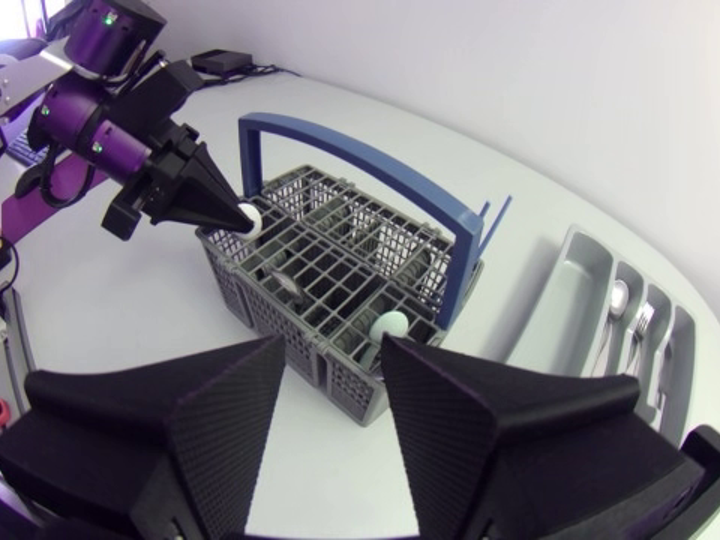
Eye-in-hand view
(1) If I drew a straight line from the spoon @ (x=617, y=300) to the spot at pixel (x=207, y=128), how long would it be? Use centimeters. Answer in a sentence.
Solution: distance from the spoon @ (x=617, y=300) to the spot at pixel (x=207, y=128) is roughly 83.8 centimetres
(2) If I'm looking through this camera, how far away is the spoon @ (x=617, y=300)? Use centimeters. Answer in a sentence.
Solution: Looking through the camera, the spoon @ (x=617, y=300) is about 38.8 centimetres away.
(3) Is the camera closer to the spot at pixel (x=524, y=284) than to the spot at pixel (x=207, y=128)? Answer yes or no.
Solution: yes
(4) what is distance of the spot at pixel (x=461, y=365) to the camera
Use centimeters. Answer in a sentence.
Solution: The camera sees the spot at pixel (x=461, y=365) at a depth of 7.5 centimetres.
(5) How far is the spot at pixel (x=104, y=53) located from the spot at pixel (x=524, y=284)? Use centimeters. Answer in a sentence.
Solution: Measured in 3D, the distance from the spot at pixel (x=104, y=53) to the spot at pixel (x=524, y=284) is 51.9 centimetres.
